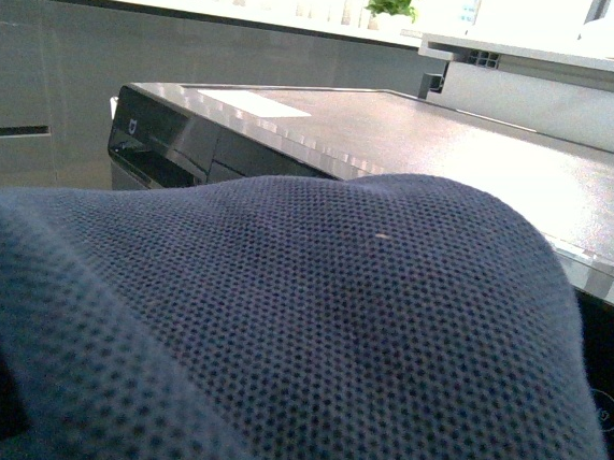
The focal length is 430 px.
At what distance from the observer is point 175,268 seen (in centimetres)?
7.1

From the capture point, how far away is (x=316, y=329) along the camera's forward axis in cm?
6.5

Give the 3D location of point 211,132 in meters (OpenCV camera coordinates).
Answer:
(-0.080, -0.082, 0.357)

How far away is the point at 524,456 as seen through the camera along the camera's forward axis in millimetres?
56

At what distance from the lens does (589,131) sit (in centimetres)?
60.4

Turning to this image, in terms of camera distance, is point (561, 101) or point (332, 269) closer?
point (332, 269)

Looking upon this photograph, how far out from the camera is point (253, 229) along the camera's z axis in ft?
0.249

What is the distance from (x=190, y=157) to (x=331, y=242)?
33.0cm

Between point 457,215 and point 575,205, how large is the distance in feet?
1.018

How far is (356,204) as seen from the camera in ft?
0.247

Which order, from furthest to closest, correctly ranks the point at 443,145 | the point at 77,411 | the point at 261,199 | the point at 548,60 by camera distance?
the point at 548,60 > the point at 443,145 > the point at 261,199 > the point at 77,411

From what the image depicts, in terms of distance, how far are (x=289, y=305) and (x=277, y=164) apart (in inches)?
9.68

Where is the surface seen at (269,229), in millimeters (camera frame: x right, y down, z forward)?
(-7, 0, 75)

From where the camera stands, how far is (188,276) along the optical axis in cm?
7.0

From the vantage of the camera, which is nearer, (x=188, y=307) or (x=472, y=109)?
(x=188, y=307)

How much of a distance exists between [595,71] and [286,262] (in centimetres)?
68.9

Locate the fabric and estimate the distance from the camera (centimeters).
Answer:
(285, 326), 6.5 centimeters

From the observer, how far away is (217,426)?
57 mm
